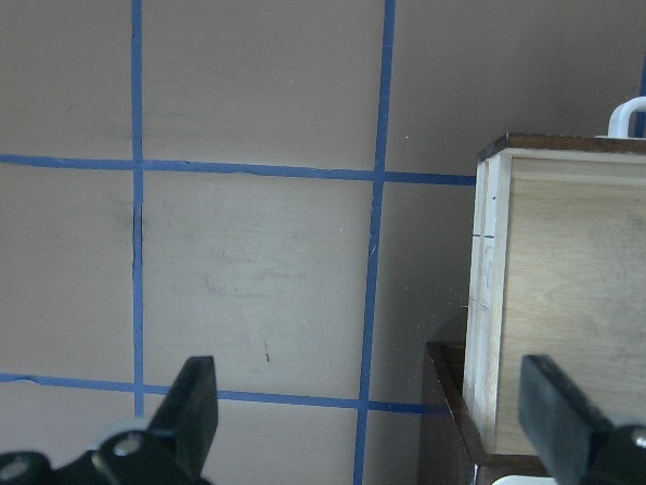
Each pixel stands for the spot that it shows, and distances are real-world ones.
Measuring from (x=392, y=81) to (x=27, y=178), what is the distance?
37.5cm

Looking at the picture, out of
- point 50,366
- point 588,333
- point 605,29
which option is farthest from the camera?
point 50,366

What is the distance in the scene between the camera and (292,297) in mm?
513

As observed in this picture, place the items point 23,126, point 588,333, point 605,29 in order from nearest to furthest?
point 588,333, point 605,29, point 23,126

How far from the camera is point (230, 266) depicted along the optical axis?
512 millimetres

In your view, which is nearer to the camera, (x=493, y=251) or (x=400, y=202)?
(x=493, y=251)

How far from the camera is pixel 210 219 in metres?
0.507

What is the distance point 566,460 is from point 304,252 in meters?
0.401

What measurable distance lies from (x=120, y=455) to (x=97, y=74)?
1.578ft

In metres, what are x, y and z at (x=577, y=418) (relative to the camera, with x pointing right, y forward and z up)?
(0.054, 0.107, -0.038)

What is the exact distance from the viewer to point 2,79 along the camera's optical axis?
500 mm

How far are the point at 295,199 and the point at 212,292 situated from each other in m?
0.128

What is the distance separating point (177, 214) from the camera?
508 millimetres

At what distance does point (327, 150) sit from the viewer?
1.601ft

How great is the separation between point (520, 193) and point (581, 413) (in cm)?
29.4

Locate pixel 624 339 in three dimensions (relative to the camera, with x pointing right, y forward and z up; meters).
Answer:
(0.225, 0.374, -0.072)

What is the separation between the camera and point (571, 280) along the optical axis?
376 mm

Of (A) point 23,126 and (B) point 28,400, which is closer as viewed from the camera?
(A) point 23,126

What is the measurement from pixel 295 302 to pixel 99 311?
20.5 centimetres

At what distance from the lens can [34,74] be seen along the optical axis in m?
0.497

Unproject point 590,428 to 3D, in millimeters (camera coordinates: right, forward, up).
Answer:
(56, 106, -39)

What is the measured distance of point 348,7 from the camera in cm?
46.7

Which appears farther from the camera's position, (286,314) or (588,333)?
(286,314)
